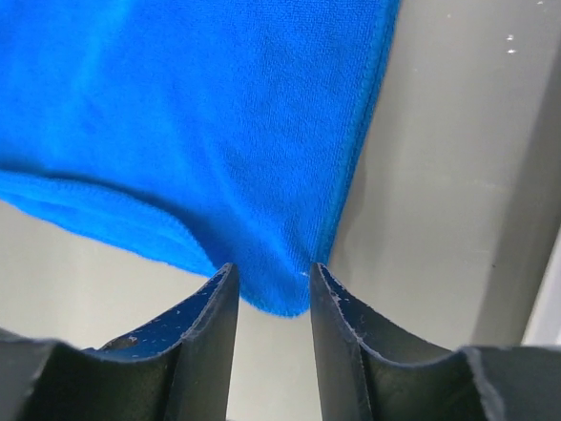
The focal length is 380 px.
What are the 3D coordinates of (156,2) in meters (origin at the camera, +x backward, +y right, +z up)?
(-0.195, -0.064, 0.108)

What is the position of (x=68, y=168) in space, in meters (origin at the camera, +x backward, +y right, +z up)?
(-0.241, -0.137, 0.027)

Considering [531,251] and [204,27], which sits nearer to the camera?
[531,251]

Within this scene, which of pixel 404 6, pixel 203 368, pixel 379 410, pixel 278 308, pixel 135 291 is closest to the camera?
pixel 379 410

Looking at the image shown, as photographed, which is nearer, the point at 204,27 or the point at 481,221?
the point at 481,221

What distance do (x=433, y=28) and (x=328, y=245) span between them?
11.0cm

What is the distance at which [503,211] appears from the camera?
6.47 inches

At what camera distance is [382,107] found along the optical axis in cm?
17.4

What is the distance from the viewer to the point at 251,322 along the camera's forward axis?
22.3 centimetres

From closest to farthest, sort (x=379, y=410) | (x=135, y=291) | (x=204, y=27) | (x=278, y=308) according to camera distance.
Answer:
(x=379, y=410) → (x=204, y=27) → (x=278, y=308) → (x=135, y=291)

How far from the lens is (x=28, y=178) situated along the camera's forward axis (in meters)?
0.250

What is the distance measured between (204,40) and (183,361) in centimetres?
17.1

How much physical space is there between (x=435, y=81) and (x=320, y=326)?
12.0cm

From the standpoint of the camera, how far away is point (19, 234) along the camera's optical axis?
0.914ft

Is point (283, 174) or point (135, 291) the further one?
point (135, 291)

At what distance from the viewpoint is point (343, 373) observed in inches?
2.75

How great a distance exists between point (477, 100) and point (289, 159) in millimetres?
88

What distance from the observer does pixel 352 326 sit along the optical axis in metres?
0.085

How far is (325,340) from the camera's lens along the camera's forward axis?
0.316ft

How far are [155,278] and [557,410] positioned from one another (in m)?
0.238

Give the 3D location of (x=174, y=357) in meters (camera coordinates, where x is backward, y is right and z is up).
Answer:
(-0.061, -0.018, -0.024)

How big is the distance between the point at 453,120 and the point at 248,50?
0.334 ft

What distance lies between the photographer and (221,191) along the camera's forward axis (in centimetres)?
20.6
